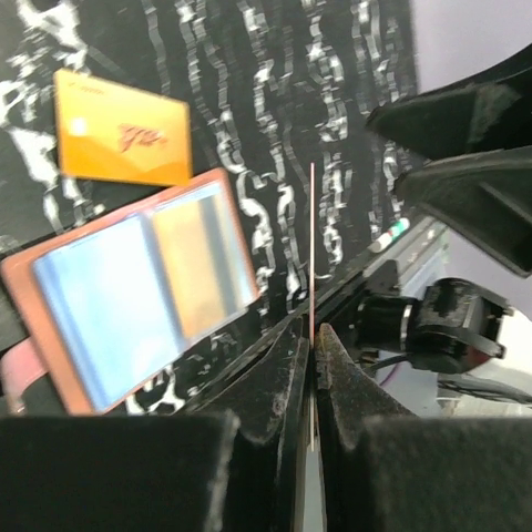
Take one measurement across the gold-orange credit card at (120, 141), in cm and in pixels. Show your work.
Physical span ~ 5.5 cm
Edges: (117, 180), (126, 87)
Span in the image = sqrt((126 - 117)**2 + (180 - 87)**2) = 93 px
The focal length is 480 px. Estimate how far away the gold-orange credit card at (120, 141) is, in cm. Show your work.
Distance from the camera = focal length * physical span / span in the image = 480 * 5.5 / 93 = 28.4 cm
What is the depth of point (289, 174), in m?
0.415
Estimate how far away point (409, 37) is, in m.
0.607
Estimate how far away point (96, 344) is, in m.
0.262
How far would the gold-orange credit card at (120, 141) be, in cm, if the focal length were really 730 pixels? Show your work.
Distance from the camera = focal length * physical span / span in the image = 730 * 5.5 / 93 = 43.2 cm
